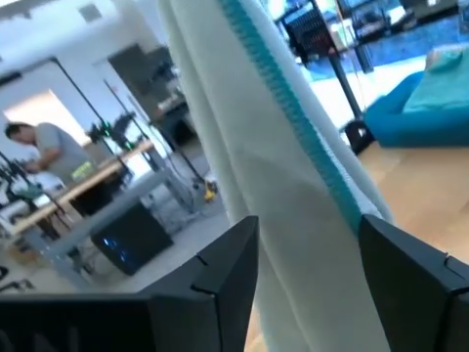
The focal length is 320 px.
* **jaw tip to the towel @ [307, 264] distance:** 1.4 cm.
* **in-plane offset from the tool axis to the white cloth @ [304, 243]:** 0.1 cm to the left, 0.6 cm down.
